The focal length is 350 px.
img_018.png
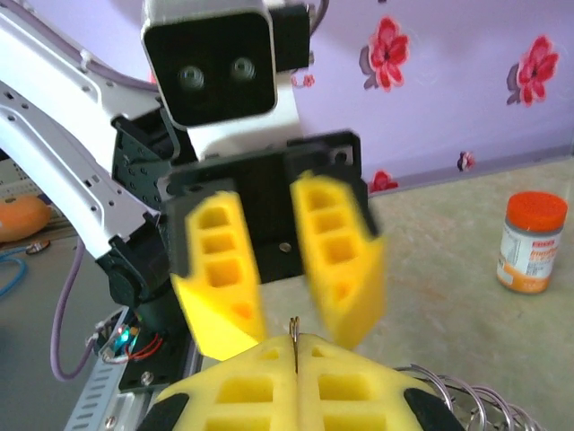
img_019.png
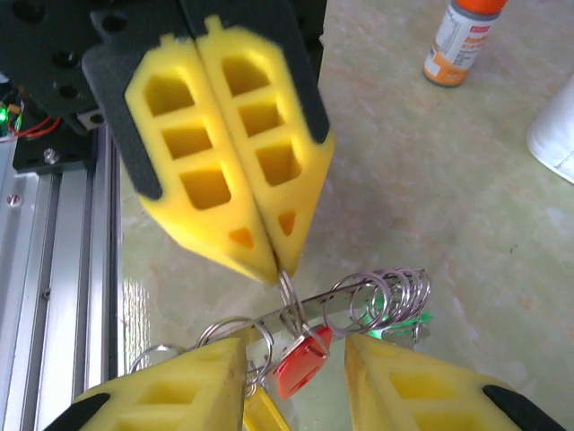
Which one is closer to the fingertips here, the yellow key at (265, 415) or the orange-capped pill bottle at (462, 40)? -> the yellow key
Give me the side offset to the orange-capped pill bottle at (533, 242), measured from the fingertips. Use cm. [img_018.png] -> 24.9 cm right
